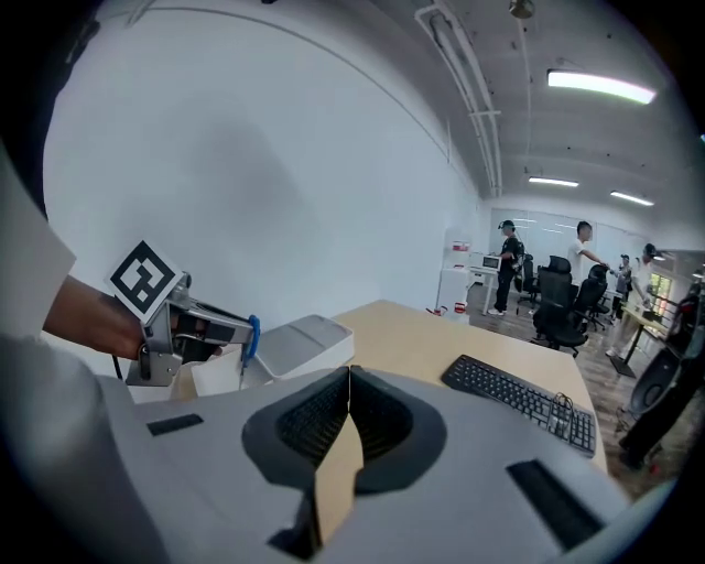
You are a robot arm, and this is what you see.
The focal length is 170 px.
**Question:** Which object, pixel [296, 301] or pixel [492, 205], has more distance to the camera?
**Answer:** pixel [492, 205]

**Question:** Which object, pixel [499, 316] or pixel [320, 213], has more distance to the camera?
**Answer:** pixel [499, 316]

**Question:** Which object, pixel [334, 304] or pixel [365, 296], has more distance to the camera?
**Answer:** pixel [365, 296]

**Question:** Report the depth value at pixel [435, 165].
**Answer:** 1.290 m

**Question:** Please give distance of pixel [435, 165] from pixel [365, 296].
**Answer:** 1.460 m

